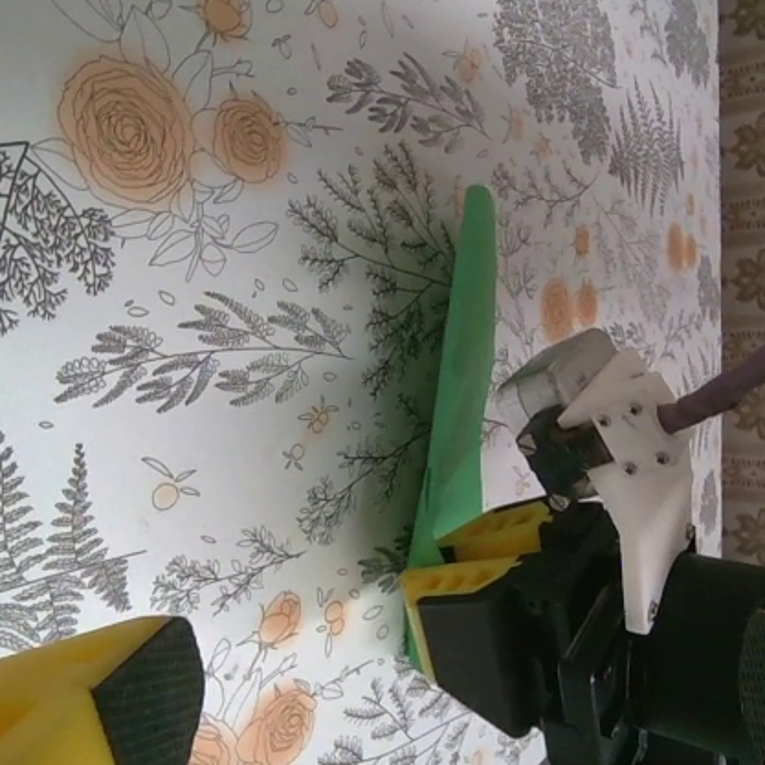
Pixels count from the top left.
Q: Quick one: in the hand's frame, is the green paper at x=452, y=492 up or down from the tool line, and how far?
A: 10.5 cm down.
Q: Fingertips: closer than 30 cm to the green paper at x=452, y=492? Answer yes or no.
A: Yes.
